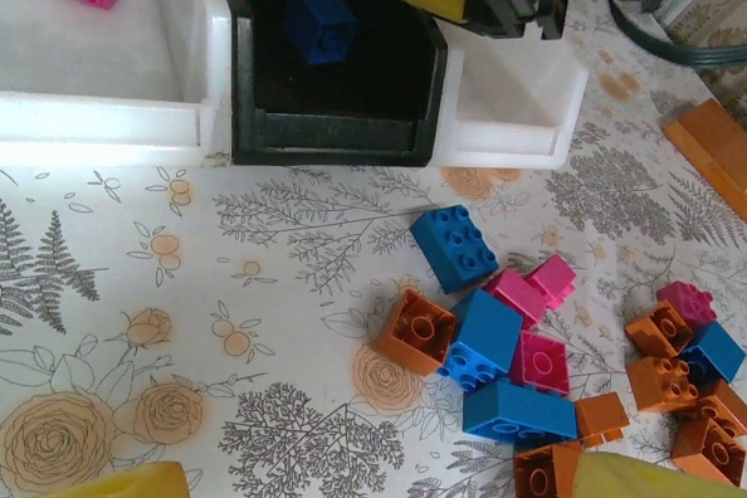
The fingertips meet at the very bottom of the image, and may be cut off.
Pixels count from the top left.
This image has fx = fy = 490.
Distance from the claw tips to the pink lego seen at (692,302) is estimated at 35cm.
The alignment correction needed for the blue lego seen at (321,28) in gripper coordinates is 4cm to the left and 9cm up.
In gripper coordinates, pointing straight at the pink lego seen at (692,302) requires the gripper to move down.
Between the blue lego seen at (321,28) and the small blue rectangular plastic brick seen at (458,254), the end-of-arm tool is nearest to the small blue rectangular plastic brick.
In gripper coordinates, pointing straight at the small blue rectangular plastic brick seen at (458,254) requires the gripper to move down.
